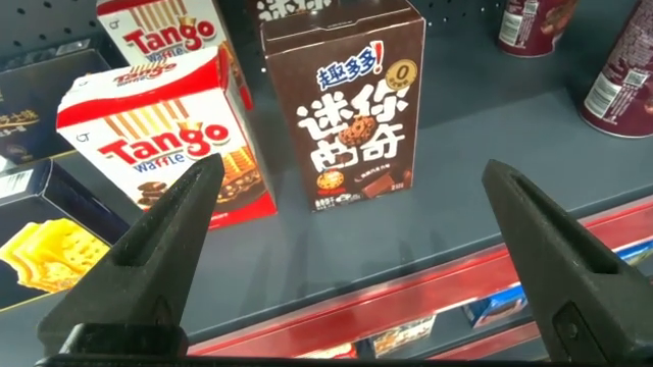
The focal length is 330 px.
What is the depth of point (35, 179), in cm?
21.1
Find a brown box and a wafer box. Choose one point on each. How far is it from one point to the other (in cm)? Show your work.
Brown box: at (342, 102), depth ~ 20.9 cm
Wafer box: at (163, 143), depth ~ 21.2 cm
Gap in the image plane ~ 11.7 cm
Depth gap = 21.2 - 20.9 = 0.3 cm
Total distance = sqrt(gap in the image plane**2 + depth gap**2) = sqrt(11.7**2 + 0.3**2) = 11.7 cm
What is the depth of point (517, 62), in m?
0.387
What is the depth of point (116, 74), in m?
0.216
